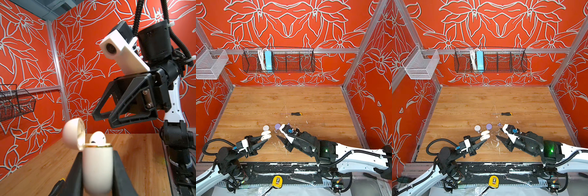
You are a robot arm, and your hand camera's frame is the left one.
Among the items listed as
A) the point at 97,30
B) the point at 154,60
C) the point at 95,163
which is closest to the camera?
the point at 95,163

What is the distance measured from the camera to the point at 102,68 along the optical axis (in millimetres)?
821

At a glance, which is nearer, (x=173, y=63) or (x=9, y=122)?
(x=173, y=63)

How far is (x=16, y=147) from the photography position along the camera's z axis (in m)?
0.637

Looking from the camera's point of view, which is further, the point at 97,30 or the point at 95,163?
the point at 97,30

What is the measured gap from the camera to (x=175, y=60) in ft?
0.828

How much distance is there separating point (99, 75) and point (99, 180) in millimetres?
800

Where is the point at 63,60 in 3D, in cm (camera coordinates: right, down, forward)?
(-30.5, -31.3, 95.6)

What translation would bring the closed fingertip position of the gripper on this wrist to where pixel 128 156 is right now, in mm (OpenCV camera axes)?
(141, 203, 423)

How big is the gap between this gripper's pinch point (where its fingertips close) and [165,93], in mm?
136

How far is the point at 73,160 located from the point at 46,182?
0.143 metres

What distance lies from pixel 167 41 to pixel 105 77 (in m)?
0.621

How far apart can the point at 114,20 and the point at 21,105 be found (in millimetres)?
787

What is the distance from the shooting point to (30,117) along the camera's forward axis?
0.729 meters

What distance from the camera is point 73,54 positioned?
0.903 m

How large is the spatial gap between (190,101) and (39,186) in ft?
2.786

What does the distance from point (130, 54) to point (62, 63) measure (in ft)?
2.947

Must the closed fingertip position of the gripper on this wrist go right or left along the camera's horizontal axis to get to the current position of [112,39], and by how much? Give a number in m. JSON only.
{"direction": "right", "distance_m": 0.022}

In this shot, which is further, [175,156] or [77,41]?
[77,41]

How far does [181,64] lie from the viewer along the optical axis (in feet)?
0.840

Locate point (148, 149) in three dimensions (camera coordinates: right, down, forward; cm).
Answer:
(24.1, 22.9, 53.7)

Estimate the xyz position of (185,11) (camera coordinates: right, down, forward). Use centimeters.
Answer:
(46.9, -43.9, 58.2)

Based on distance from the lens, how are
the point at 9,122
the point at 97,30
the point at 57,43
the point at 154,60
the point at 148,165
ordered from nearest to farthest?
the point at 154,60, the point at 148,165, the point at 9,122, the point at 97,30, the point at 57,43

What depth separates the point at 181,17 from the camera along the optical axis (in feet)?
1.945

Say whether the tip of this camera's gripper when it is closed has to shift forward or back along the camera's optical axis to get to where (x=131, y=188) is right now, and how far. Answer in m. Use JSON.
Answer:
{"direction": "back", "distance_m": 0.032}

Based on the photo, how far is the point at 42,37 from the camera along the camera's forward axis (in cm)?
87.0

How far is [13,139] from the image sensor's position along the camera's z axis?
2.052 ft
